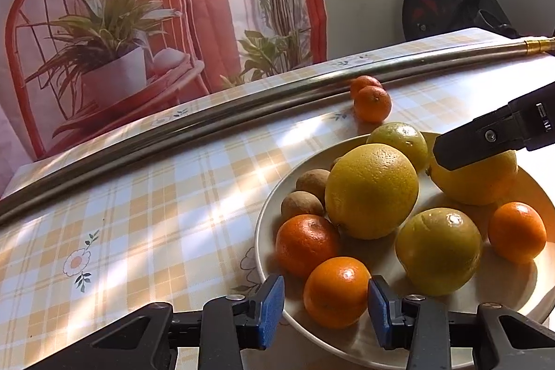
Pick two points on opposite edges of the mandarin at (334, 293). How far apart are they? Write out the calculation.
True span ≈ 3.3 cm
Endpoints: (330, 328), (340, 256)
Span in pixels = √((340 - 330)² + (328 - 256)²) = 73 px
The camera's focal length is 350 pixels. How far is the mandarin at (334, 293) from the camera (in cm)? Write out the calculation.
Depth = focal length × true span / span in pixels = 350 × 3.3 / 73 = 15.8 cm
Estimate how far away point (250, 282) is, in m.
0.218
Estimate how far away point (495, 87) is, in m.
0.392
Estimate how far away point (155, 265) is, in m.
0.237
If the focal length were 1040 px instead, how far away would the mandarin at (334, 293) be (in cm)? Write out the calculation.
Depth = focal length × true span / span in pixels = 1040 × 3.3 / 73 = 47.0 cm
